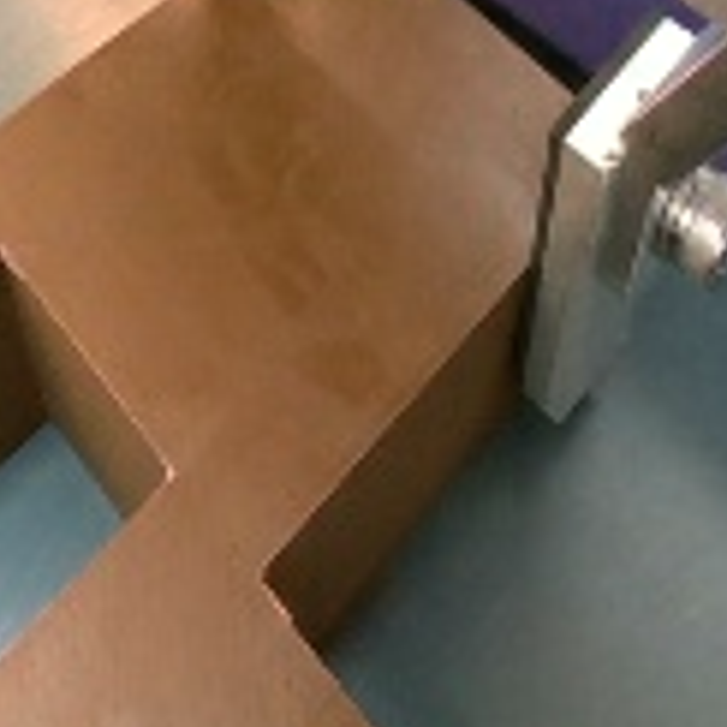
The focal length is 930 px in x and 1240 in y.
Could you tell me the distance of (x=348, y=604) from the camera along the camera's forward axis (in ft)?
0.418

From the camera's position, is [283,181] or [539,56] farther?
[539,56]

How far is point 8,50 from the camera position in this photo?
0.171 meters

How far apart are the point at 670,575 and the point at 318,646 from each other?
5.1 cm

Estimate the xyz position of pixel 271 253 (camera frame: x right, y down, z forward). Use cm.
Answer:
(-1.2, -1.1, 12.2)

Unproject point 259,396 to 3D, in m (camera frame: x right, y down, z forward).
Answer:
(-0.013, 0.003, 0.112)

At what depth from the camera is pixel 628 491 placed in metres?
0.138

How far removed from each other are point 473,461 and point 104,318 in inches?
2.20

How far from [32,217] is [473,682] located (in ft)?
0.246

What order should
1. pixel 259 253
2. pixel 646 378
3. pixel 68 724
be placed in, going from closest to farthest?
pixel 68 724
pixel 259 253
pixel 646 378

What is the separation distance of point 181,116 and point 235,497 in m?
0.047

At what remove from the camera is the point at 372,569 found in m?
0.129

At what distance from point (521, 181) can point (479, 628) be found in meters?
0.047

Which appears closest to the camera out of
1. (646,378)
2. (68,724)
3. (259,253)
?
(68,724)

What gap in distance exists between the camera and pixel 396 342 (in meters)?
0.118

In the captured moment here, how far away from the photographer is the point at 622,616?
0.130 m

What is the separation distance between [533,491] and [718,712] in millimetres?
33

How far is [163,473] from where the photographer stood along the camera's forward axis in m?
0.109

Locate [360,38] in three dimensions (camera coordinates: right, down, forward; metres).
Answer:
(0.000, -0.037, 0.143)

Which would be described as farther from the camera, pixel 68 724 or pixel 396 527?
pixel 396 527

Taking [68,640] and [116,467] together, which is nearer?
[68,640]

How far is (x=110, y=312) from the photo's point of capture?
0.379ft

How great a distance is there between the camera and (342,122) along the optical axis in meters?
0.134
